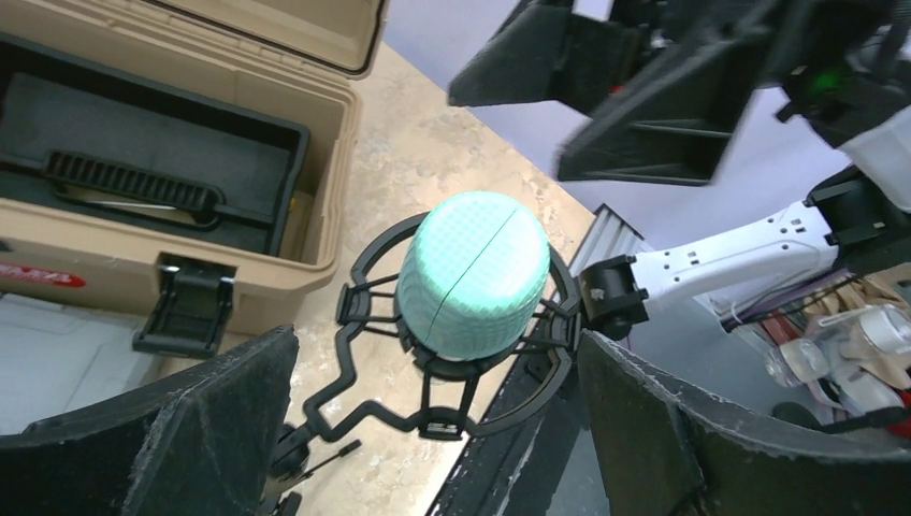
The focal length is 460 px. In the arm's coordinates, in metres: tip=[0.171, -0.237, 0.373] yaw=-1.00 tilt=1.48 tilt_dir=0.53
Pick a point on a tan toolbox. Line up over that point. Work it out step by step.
Tan toolbox: at (266, 56)
Going straight down, the gripper lands at: (437, 337)
Error right in the image ≈ -0.123 m
Error up in the image ≈ 0.357 m
Image right, in the arm's axes = (cos(yaw), sin(yaw)) = (cos(-1.00), sin(-1.00)) = (0.540, -0.841)
Image up, in the arm's axes = (-sin(yaw), cos(yaw)) = (0.841, 0.540)
Move = error right × image right + error up × image up = -0.123 × (0.540, -0.841) + 0.357 × (0.841, 0.540) = (0.234, 0.296) m
Goal = tip + move = (0.171, -0.237) + (0.234, 0.296) = (0.405, 0.059) m
Distance to move = √(0.234² + 0.296²) = 0.377 m
Lined up before the move (within 0.02 m)? 0.377 ≥ 0.02, so no
